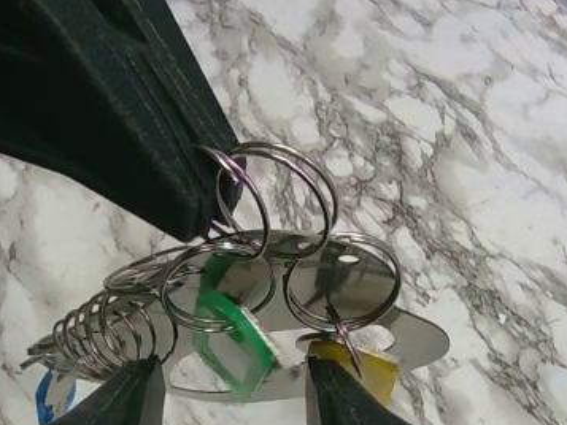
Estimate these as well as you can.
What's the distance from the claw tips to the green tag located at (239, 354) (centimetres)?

0.8

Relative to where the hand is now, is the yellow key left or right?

right

